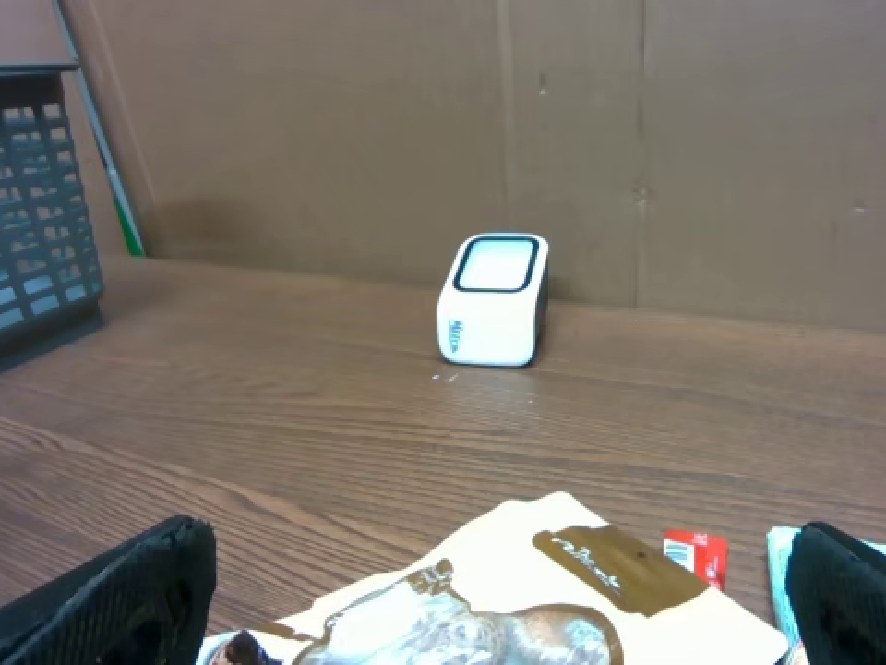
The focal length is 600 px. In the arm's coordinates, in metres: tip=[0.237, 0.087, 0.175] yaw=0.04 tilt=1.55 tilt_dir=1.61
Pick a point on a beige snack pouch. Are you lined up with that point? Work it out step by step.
Beige snack pouch: at (539, 590)
Spot straight below the gripper: below the picture
Offset right in the picture ≈ 0.006 m
Offset up in the picture ≈ 0.131 m
Picture right, in the arm's axes = (cos(yaw), sin(yaw)) = (cos(0.04), sin(0.04)) = (0.999, 0.040)
Picture up, in the arm's axes = (-sin(yaw), cos(yaw)) = (-0.040, 0.999)
Move = offset right * picture right + offset up * picture up = 0.006 * (0.999, 0.040) + 0.131 * (-0.040, 0.999) = (0.001, 0.131) m
Target = tip + move = (0.237, 0.087) + (0.001, 0.131) = (0.238, 0.218) m
Length of the move = sqrt(0.001^2 + 0.131^2) = 0.131 m
Lined up (within 0.02 m)? 0.131 >= 0.02, so no
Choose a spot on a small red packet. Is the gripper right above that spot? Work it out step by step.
Small red packet: at (696, 551)
Spot straight below the gripper: below the picture
Offset right in the picture ≈ 0.094 m
Offset up in the picture ≈ 0.171 m
Picture right, in the arm's axes = (cos(yaw), sin(yaw)) = (cos(0.04), sin(0.04)) = (0.999, 0.040)
Picture up, in the arm's axes = (-sin(yaw), cos(yaw)) = (-0.040, 0.999)
Move = offset right * picture right + offset up * picture up = 0.094 * (0.999, 0.040) + 0.171 * (-0.040, 0.999) = (0.087, 0.175) m
Target = tip + move = (0.237, 0.087) + (0.087, 0.175) = (0.324, 0.262) m
Length of the move = sqrt(0.087^2 + 0.175^2) = 0.195 m
Lined up (within 0.02 m)? 0.195 >= 0.02, so no
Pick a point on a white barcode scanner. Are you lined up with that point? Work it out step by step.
White barcode scanner: at (491, 311)
Spot straight below the gripper: below the picture
Offset right in the picture ≈ -0.021 m
Offset up in the picture ≈ 0.410 m
Picture right, in the arm's axes = (cos(yaw), sin(yaw)) = (cos(0.04), sin(0.04)) = (0.999, 0.040)
Picture up, in the arm's axes = (-sin(yaw), cos(yaw)) = (-0.040, 0.999)
Move = offset right * picture right + offset up * picture up = -0.021 * (0.999, 0.040) + 0.410 * (-0.040, 0.999) = (-0.037, 0.409) m
Target = tip + move = (0.237, 0.087) + (-0.037, 0.409) = (0.200, 0.496) m
Length of the move = sqrt((-0.037)^2 + 0.409^2) = 0.411 m
Lined up (within 0.02 m)? 0.411 >= 0.02, so no
